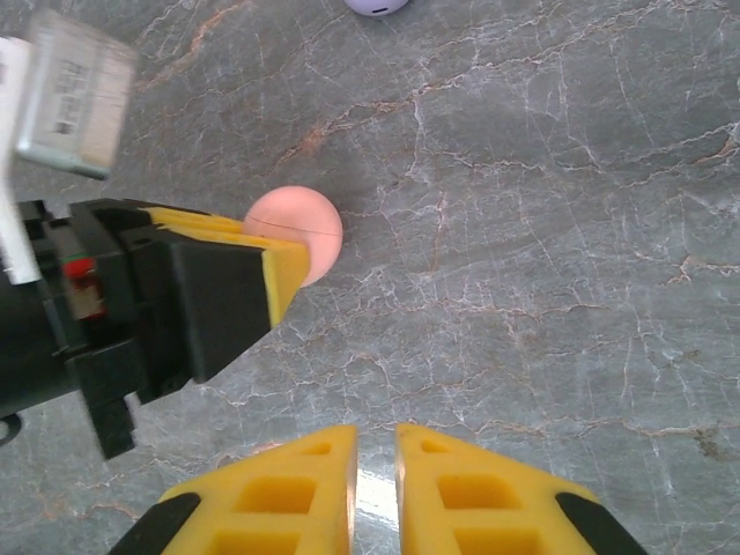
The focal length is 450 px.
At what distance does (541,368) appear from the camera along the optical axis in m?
0.208

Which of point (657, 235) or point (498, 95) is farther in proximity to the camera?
point (498, 95)

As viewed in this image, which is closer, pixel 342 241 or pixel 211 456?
pixel 342 241

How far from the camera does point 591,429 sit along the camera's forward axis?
0.656ft

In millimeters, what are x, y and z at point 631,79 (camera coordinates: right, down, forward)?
(114, -86, 198)

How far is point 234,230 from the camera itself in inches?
8.05

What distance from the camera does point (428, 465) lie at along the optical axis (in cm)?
7.1

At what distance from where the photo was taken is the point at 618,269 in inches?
7.79

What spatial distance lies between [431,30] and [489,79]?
0.042 m

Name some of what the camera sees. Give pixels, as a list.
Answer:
- purple disc (376, 6)

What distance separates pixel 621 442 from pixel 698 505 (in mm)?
36

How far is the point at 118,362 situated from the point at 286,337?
123 mm

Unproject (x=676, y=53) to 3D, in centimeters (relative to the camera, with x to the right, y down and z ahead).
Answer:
(13.0, -9.4, 19.2)

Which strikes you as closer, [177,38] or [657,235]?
[657,235]

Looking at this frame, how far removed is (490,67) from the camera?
22.1 centimetres

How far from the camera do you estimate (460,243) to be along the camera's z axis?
22.4 centimetres

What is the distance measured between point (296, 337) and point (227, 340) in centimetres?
8.4

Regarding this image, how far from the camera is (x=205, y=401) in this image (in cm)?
27.8
